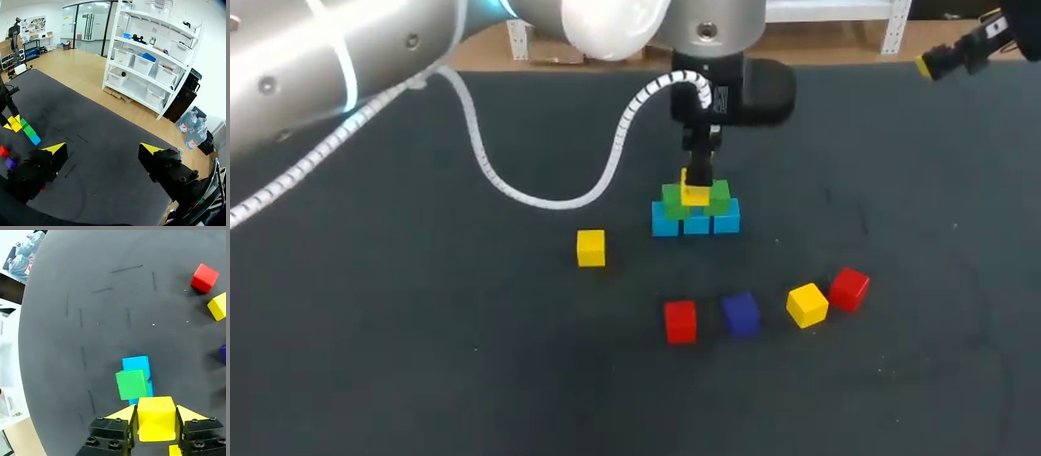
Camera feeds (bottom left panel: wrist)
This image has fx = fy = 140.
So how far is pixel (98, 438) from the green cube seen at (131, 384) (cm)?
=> about 7.9 cm
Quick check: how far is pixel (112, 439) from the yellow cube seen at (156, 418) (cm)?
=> about 4.3 cm
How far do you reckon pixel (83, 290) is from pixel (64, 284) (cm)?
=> about 6.2 cm
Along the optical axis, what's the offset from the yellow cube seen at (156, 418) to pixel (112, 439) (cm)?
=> about -2.5 cm
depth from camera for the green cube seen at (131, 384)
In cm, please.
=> about 14.0 cm
